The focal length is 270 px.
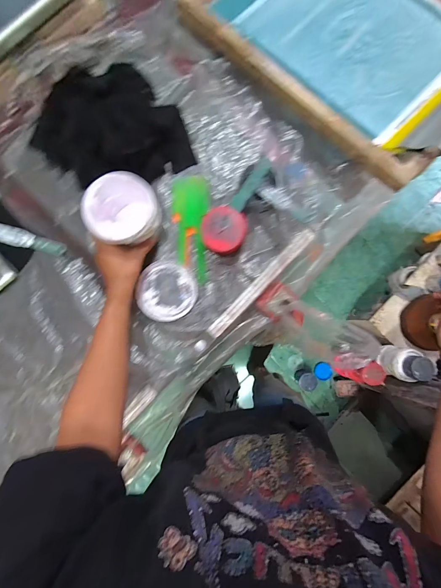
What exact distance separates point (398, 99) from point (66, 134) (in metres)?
0.75

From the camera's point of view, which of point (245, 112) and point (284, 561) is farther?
point (245, 112)

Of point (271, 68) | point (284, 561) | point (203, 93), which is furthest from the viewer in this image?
point (203, 93)

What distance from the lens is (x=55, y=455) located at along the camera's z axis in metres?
0.30

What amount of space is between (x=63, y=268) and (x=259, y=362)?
1058 mm

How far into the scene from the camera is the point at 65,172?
0.62 meters

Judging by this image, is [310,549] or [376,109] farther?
[376,109]

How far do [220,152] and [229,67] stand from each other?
0.20 metres

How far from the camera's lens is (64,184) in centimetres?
62.2

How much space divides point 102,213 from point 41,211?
16.9cm

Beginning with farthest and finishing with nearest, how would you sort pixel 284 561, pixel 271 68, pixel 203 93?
pixel 203 93, pixel 271 68, pixel 284 561

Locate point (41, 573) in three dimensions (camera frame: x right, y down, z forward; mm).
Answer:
(-121, 189, 185)

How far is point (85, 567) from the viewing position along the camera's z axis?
0.20m

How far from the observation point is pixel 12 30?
559 millimetres

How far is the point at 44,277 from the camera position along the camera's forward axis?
61.5 cm

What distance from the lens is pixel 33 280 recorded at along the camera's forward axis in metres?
0.61

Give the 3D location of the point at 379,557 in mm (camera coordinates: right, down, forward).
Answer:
(128, 213, 222)

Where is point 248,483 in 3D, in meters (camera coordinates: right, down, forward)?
(0.032, 0.214, 0.309)

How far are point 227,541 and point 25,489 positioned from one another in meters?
0.20

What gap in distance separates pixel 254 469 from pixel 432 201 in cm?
191.6

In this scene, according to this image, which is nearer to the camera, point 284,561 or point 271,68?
point 284,561

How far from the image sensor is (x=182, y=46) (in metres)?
0.65

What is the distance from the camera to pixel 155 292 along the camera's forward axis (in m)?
0.61
